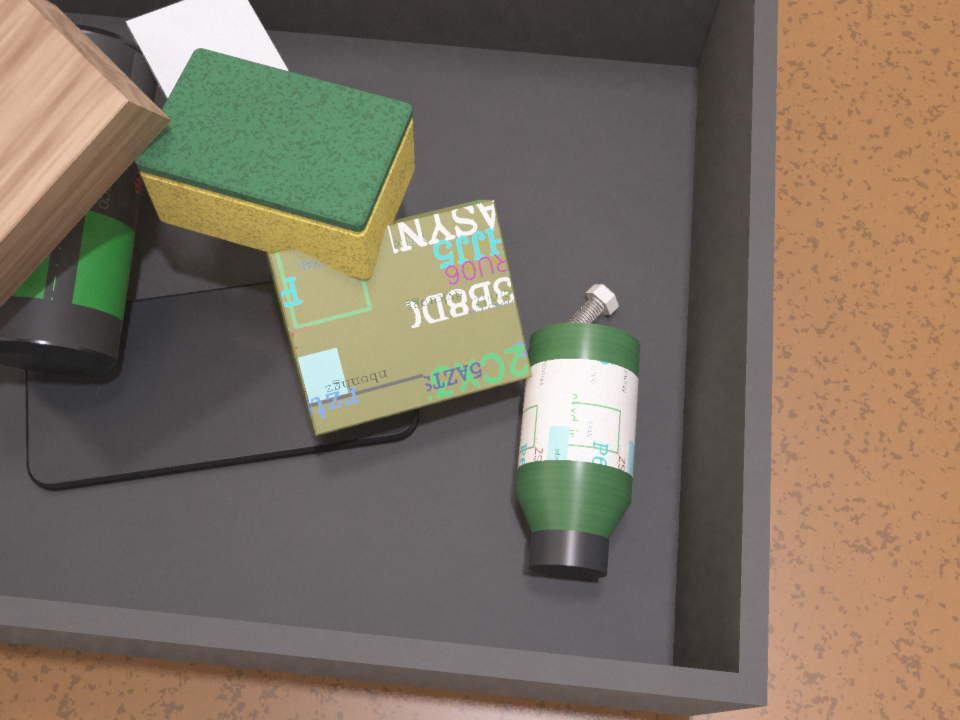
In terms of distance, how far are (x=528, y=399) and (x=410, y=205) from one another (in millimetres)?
117

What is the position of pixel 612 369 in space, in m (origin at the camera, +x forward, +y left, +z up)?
(0.423, -0.051, -0.004)

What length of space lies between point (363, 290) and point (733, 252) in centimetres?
13.6

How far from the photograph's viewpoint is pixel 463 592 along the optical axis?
0.44 metres

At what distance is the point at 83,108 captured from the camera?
1.141 feet

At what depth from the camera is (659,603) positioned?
0.44 m

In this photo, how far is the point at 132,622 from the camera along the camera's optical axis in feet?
1.05

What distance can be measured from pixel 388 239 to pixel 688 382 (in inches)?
5.52

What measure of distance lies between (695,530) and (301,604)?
15.7cm

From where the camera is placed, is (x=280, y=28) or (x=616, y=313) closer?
(x=616, y=313)

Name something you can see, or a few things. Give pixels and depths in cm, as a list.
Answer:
- phone [184, 397]: 45.6 cm
- bottle [577, 445]: 41.1 cm

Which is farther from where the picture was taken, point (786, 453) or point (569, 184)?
point (569, 184)

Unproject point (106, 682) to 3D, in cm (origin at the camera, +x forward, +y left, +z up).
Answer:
(42.9, 14.6, -12.6)

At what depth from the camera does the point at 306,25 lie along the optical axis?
1.700ft

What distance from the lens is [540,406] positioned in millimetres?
423

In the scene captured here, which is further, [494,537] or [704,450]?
[494,537]

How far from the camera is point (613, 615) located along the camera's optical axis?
434 millimetres

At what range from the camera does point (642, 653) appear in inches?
16.91
